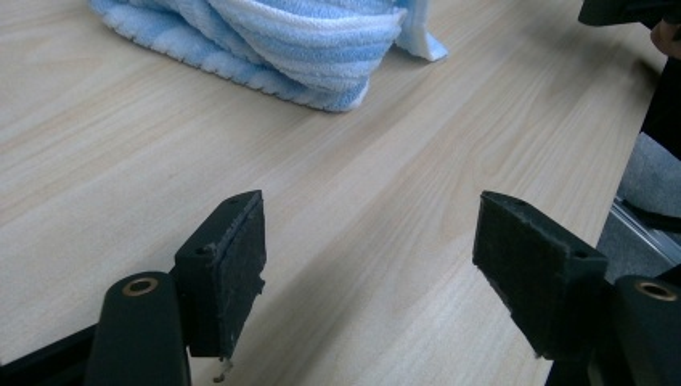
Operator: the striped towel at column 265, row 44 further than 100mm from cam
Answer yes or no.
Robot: yes
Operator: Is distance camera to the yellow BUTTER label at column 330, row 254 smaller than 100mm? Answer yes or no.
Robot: I don't see a yellow BUTTER label.
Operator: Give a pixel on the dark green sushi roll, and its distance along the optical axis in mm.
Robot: I'd need a view that shows the dark green sushi roll, and this one doesn't.
